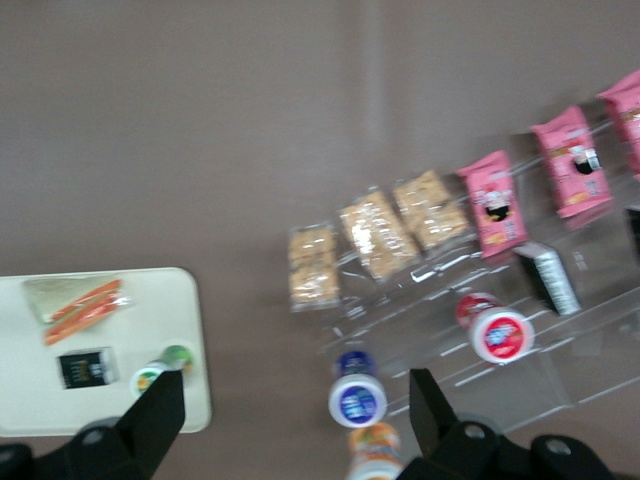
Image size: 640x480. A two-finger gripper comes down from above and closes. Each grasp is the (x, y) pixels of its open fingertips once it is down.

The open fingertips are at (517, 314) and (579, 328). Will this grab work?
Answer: No

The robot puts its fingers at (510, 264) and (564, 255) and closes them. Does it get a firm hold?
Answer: Yes

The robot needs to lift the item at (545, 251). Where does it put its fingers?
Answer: [[520, 283], [568, 273]]

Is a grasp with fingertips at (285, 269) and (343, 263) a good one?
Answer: Yes

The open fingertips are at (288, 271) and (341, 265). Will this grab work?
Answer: Yes

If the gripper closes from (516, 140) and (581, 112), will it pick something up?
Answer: No

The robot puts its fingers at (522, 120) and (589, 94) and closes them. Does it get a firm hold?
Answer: No

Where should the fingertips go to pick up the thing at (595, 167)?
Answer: [[524, 161], [590, 134]]

